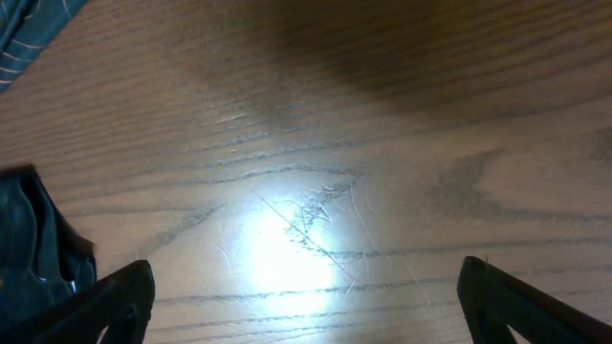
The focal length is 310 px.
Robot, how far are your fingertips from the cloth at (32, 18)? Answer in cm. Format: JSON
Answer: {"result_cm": 19.7}
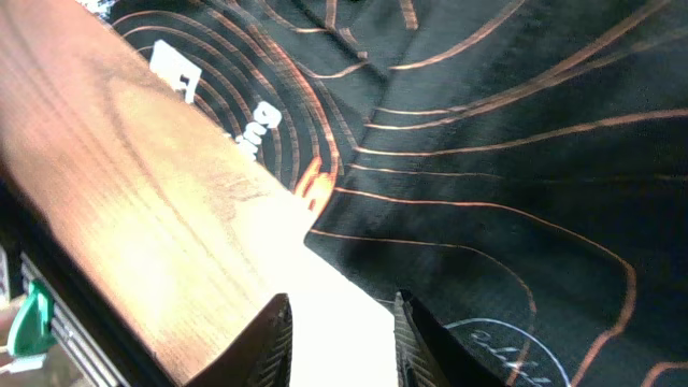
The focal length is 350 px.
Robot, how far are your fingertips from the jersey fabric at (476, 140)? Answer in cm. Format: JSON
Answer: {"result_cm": 5.9}
